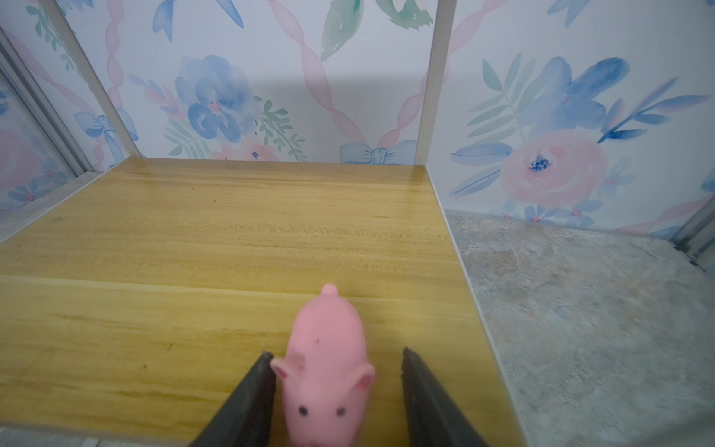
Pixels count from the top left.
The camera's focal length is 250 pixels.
Camera distance of the surface at (x=505, y=225)?
(a) 86.5 cm (b) 41.7 cm
-> b
Range to the pink pig at (x=327, y=363)?
(a) 3.8 cm (b) 1.8 cm (c) 17.1 cm (d) 8.1 cm
-> d
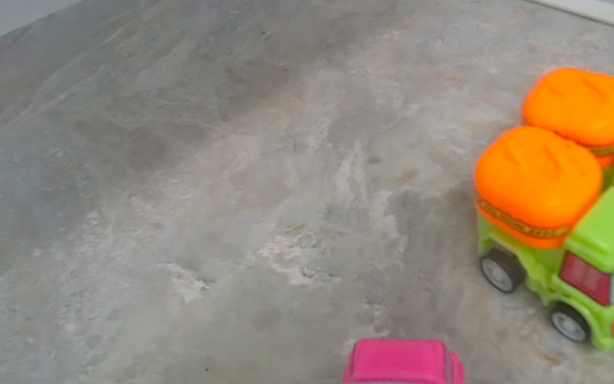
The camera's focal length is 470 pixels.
Camera distance of the surface at (x=324, y=117)?
(a) 39.0 cm (b) 21.5 cm
-> b
Range to the surface at (x=76, y=350)?
(a) 3.8 cm (b) 16.8 cm (c) 8.0 cm (d) 1.8 cm
-> b
